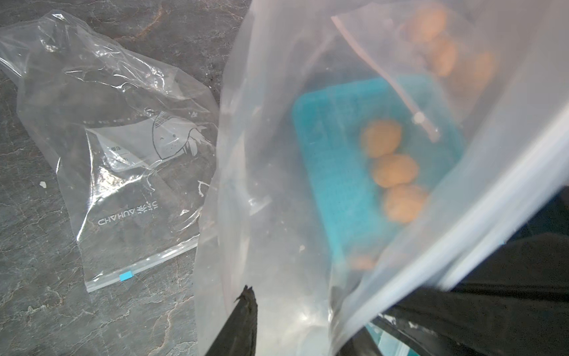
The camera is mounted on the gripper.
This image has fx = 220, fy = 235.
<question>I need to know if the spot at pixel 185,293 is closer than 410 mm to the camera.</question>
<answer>Yes</answer>
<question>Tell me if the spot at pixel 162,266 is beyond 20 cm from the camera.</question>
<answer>Yes</answer>
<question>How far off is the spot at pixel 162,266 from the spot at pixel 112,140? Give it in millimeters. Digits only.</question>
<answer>188</answer>
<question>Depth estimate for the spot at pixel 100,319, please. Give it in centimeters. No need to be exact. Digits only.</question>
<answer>30</answer>
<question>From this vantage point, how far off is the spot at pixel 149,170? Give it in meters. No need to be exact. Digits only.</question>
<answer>0.34</answer>
